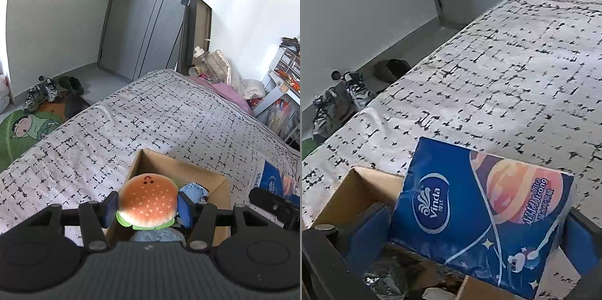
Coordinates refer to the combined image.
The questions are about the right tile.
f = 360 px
Q: How wide should I open the fingers to get around the tissue pack at 484,212?
A: roughly 4.4 cm
Q: please estimate depth for the tissue pack at 484,212
A: roughly 12.2 cm
